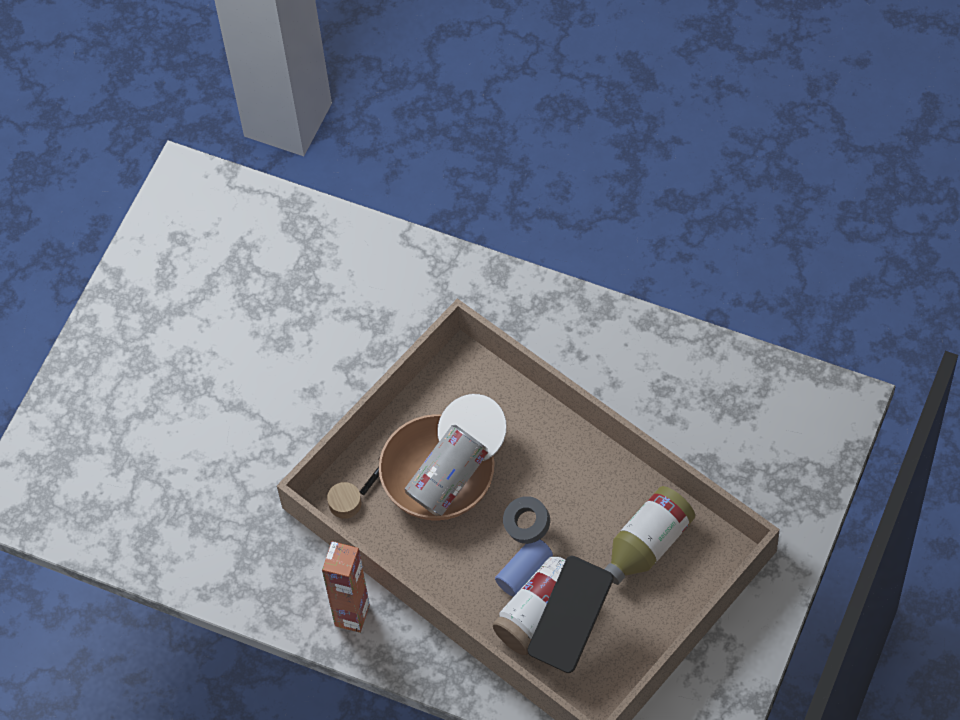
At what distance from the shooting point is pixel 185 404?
3.966 meters

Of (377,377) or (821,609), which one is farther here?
(821,609)

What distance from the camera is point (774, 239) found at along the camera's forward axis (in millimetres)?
4983

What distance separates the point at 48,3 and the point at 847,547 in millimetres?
1949

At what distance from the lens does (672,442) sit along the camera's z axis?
12.797 ft

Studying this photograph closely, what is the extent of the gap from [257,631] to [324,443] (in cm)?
28.7

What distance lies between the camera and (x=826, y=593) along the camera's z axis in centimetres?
463.3

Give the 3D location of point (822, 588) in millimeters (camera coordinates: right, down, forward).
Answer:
(599, 399, 4637)

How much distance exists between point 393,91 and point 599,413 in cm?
148.8

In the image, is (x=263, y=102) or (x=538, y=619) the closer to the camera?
(x=538, y=619)

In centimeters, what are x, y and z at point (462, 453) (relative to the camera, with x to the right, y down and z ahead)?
(-2.5, 13.3, 377.4)

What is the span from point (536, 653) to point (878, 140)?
5.769 feet

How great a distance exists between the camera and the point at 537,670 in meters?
3.734

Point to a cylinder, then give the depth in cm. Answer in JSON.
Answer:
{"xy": [344, 500], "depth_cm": 384.9}

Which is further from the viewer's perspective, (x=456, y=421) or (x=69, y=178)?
(x=69, y=178)

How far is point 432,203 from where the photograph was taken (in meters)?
5.054

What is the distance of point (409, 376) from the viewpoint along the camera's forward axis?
12.957 feet

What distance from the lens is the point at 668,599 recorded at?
377.7 centimetres
